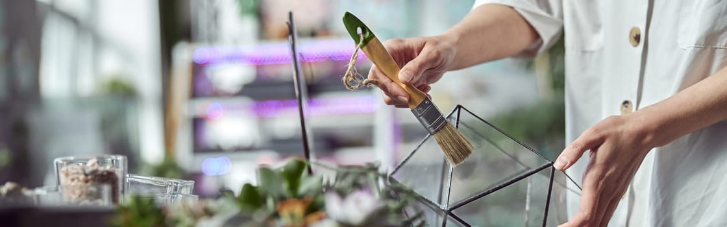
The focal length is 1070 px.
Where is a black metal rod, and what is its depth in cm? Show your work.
Pixel: (300, 89)
Edge pixels: (289, 11), (309, 173)
Size in pixels = √((309 - 289)² + (173 - 11)²) = 163 px
Actual size ≈ 19.7 cm
Distance = focal length × actual size / size in pixels = 1070 × 19.7 / 163 = 129.3 cm
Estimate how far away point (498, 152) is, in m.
1.355
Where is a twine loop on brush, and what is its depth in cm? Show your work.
Pixel: (354, 74)
Edge pixels: (356, 89), (358, 34)
Size in pixels = √((358 - 356)² + (89 - 34)²) = 55 px
Actual size ≈ 6.4 cm
Distance = focal length × actual size / size in pixels = 1070 × 6.4 / 55 = 124.5 cm
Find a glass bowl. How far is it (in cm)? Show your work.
Pixel: (158, 185)
Edge pixels: (126, 183), (193, 187)
Size in pixels = √((193 - 126)² + (187 - 183)²) = 67 px
Actual size ≈ 7.6 cm
Distance = focal length × actual size / size in pixels = 1070 × 7.6 / 67 = 121.4 cm
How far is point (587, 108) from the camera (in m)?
1.752
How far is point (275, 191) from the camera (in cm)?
96.5
